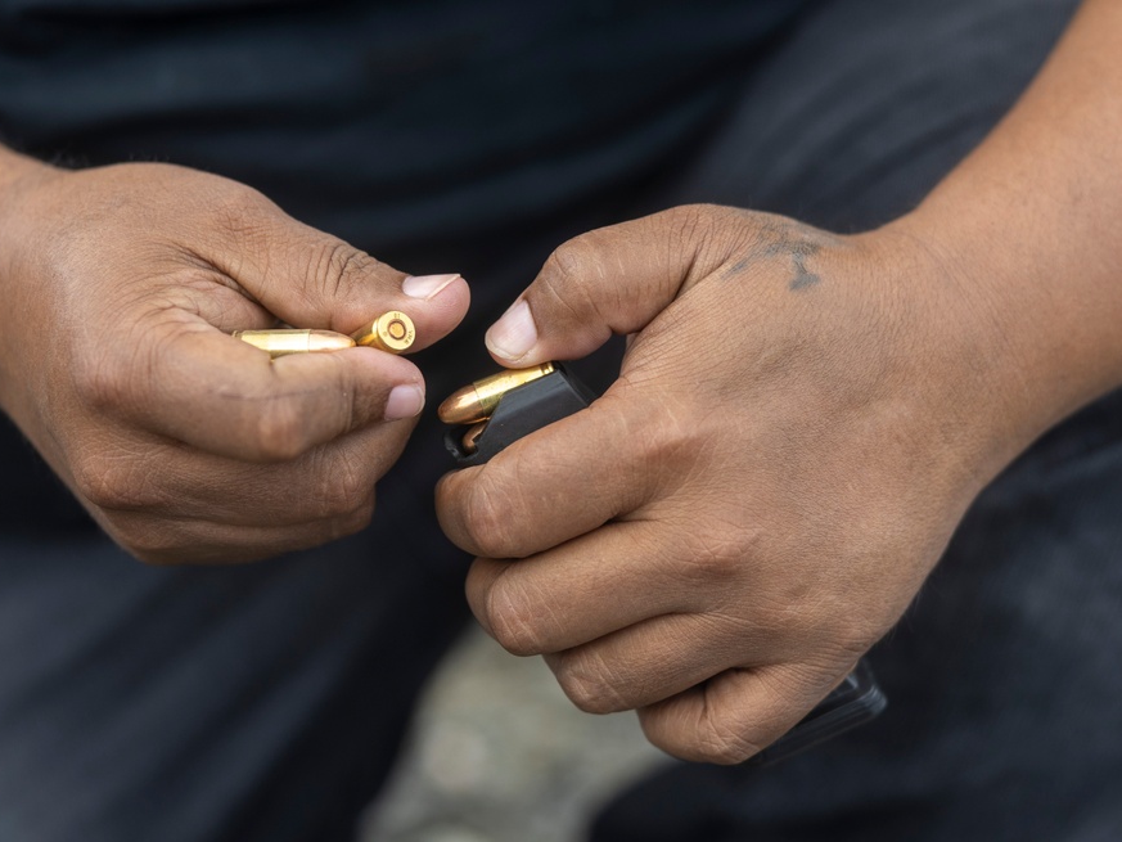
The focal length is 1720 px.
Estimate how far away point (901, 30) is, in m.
0.425
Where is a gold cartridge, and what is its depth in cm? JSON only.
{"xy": [487, 395], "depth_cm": 32.1}
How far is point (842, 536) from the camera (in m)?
0.326
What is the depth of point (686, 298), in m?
0.321
